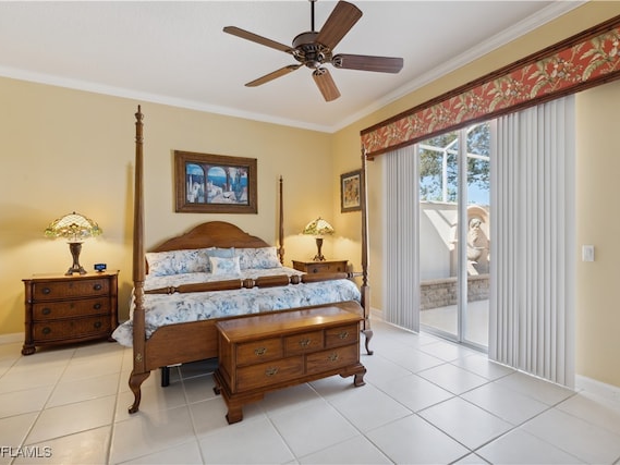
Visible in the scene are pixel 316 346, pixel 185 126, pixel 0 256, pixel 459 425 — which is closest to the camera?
pixel 459 425

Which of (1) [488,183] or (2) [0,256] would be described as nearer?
(1) [488,183]

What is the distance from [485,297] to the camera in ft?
11.7

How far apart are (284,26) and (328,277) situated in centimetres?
224

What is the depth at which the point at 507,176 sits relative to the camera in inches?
108

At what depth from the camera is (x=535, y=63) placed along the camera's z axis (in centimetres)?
241

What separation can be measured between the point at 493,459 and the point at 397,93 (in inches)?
146

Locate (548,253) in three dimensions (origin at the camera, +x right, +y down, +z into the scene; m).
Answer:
(1.88, 0.16, 2.44)

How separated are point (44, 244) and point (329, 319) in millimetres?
3428

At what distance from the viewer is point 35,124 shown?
3.74 m

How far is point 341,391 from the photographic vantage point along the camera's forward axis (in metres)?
2.46

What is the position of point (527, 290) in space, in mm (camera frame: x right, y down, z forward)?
(1813, 480, 2593)

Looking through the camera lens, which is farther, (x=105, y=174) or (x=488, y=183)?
(x=105, y=174)

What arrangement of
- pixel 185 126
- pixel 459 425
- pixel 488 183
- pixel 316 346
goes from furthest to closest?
pixel 185 126 → pixel 488 183 → pixel 316 346 → pixel 459 425

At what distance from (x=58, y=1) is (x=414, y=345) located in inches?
169

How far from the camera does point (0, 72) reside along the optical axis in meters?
3.61

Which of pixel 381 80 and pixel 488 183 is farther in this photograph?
pixel 381 80

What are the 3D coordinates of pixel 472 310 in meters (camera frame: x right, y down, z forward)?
(1.87, 0.90, 3.63)

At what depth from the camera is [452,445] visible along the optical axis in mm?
1798

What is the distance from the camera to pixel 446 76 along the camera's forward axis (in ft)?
11.0

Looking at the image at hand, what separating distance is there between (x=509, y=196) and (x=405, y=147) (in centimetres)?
142

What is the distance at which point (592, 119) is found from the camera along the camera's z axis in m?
2.23

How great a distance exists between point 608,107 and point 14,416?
4.54m
